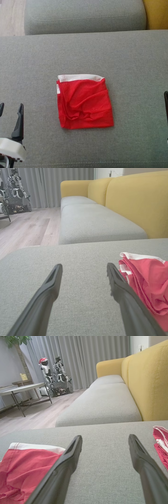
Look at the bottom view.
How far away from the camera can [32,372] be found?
3890 millimetres

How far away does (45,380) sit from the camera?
3936 mm

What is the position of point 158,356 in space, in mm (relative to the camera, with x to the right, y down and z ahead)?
(323, -283, 472)

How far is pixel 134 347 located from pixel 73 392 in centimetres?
195.0

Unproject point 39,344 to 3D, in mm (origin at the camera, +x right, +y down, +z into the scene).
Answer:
(-1282, -2207, 3729)

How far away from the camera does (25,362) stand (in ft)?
11.232

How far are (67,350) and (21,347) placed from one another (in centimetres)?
125.0

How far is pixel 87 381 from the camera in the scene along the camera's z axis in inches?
151.20

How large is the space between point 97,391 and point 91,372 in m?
2.813

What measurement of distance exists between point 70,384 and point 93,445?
3.443 m

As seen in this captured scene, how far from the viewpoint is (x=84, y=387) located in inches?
155.07

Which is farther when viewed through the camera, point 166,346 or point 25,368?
point 25,368

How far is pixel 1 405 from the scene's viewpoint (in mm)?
2484

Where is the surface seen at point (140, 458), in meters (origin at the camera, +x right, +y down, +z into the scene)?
(0.039, 0.027, 0.074)

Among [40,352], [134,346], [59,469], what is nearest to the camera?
[59,469]

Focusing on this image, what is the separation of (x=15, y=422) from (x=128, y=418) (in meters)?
1.962

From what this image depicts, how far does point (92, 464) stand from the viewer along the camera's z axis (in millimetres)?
293

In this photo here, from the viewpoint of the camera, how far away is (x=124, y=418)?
646 mm

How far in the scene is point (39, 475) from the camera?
262mm

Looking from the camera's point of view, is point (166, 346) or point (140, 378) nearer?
point (166, 346)

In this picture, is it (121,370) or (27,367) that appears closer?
(121,370)

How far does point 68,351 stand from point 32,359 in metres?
1.169

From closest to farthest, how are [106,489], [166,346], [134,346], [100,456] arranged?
[106,489] → [100,456] → [166,346] → [134,346]
